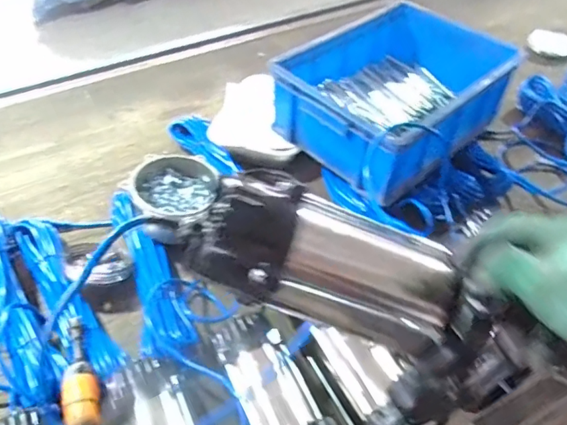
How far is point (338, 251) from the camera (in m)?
0.359
